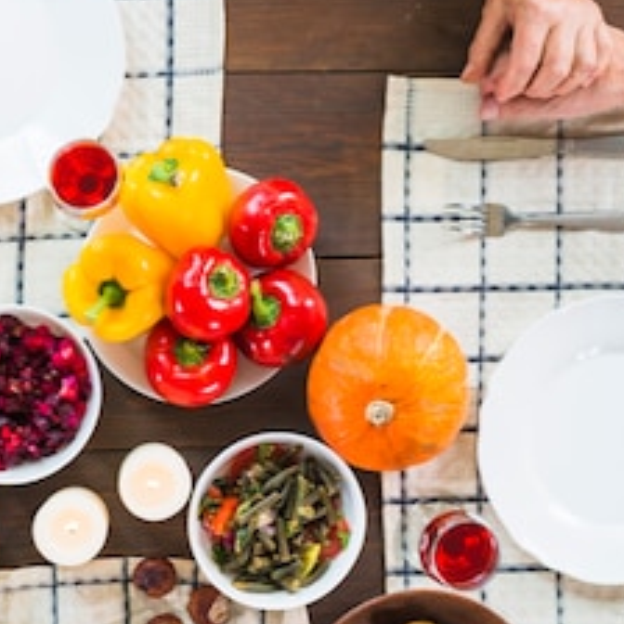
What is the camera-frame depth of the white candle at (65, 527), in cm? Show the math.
Edge pixels: (70, 486), (70, 567)
True size across the view ≈ 8.4 cm
Size in pixels = 567 - 486 = 81 px
Focal length ≈ 1430 px
Distance from the camera = focal length · true size / size in pixels = 1430 · 8.4 / 81 = 148.3 cm
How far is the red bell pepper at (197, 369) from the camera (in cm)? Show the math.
Edge pixels: (144, 362), (238, 362)
True size across the view ≈ 9.2 cm
Size in pixels = 238 - 144 = 94 px
Distance from the camera = focal length · true size / size in pixels = 1430 · 9.2 / 94 = 140.0 cm
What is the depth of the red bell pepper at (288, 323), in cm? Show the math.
Edge pixels: (282, 268), (282, 366)
True size across the view ≈ 9.7 cm
Size in pixels = 366 - 268 = 98 px
Distance from the camera = focal length · true size / size in pixels = 1430 · 9.7 / 98 = 141.5 cm
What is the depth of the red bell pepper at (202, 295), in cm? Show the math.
Edge pixels: (207, 247), (207, 343)
True size across the view ≈ 9.1 cm
Size in pixels = 343 - 247 = 96 px
Distance from the camera = focal length · true size / size in pixels = 1430 · 9.1 / 96 = 135.6 cm
